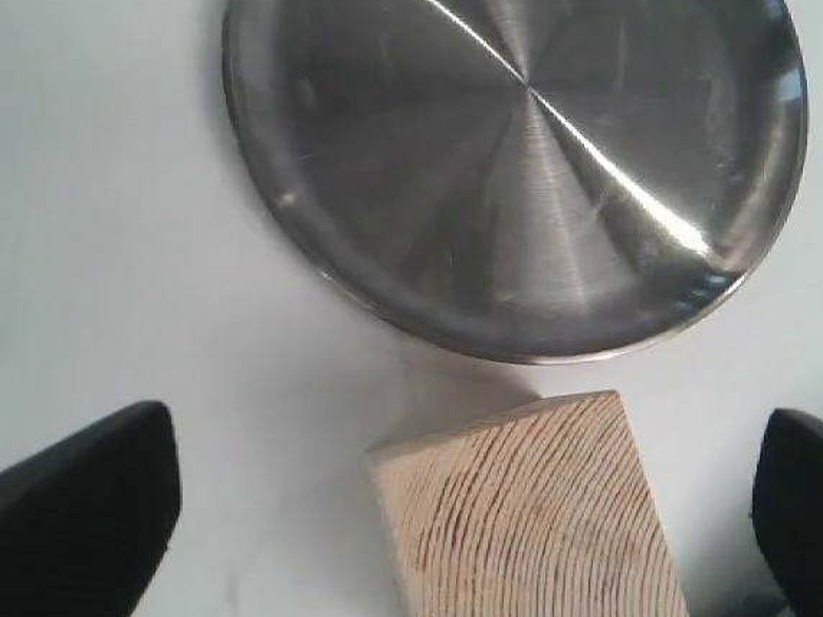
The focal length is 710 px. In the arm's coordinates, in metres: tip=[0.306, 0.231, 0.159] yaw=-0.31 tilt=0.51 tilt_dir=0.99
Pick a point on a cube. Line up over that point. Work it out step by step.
Cube: at (525, 531)
Going straight down, the gripper lands at: (410, 449)
Offset right in the picture ≈ 0.035 m
Offset up in the picture ≈ -0.023 m
Picture right, in the arm's axes = (cos(yaw), sin(yaw)) = (cos(-0.31), sin(-0.31)) = (0.952, -0.305)
Picture up, in the arm's axes = (-sin(yaw), cos(yaw)) = (0.305, 0.952)
Move = offset right × picture right + offset up × picture up = 0.035 × (0.952, -0.305) + (-0.023) × (0.305, 0.952) = (0.026, -0.033) m
Goal = tip + move = (0.306, 0.231) + (0.026, -0.033) = (0.332, 0.198) m
Length of the move = √(0.026² + (-0.033)²) = 0.042 m
Lined up before moving (within 0.02 m)? 0.042 ≥ 0.02, so no
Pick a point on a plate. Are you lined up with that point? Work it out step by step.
Plate: at (518, 151)
Going straight down, the gripper lands at: (410, 449)
Offset right in the picture ≈ 0.053 m
Offset up in the picture ≈ 0.125 m
Picture right, in the arm's axes = (cos(yaw), sin(yaw)) = (cos(-0.31), sin(-0.31)) = (0.952, -0.305)
Picture up, in the arm's axes = (-sin(yaw), cos(yaw)) = (0.305, 0.952)
Move = offset right × picture right + offset up × picture up = 0.053 × (0.952, -0.305) + 0.125 × (0.305, 0.952) = (0.089, 0.103) m
Goal = tip + move = (0.306, 0.231) + (0.089, 0.103) = (0.395, 0.334) m
Length of the move = √(0.089² + 0.103²) = 0.136 m
Lined up (within 0.02 m)? 0.136 ≥ 0.02, so no
